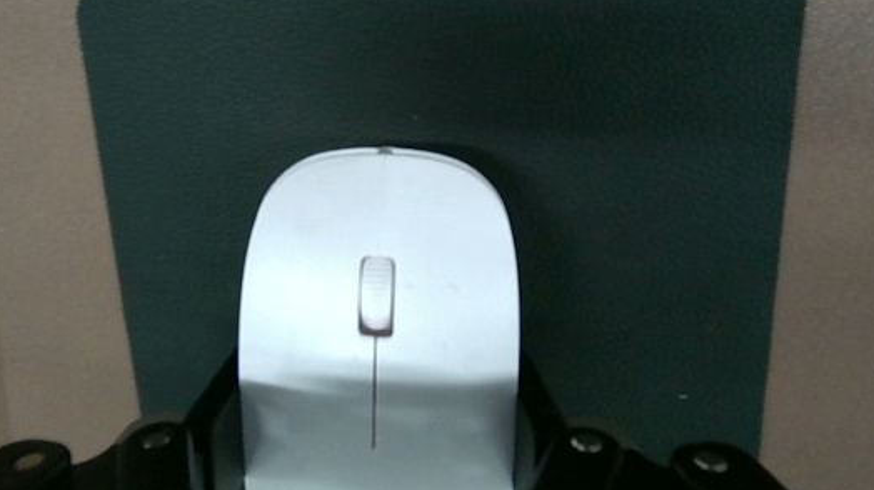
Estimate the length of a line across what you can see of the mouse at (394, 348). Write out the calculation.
True size ≈ 5.5 cm
Edge pixels: (239, 348), (519, 348)
Size in the image = 519 - 239 = 280 px
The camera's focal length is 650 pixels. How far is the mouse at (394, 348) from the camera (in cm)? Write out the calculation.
Depth = focal length · true size / size in the image = 650 · 5.5 / 280 = 12.8 cm
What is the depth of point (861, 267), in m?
0.150
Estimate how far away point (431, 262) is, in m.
0.126
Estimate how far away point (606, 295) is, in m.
0.156
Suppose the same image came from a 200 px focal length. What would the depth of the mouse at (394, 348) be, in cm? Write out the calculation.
Depth = focal length · true size / size in the image = 200 · 5.5 / 280 = 3.9 cm
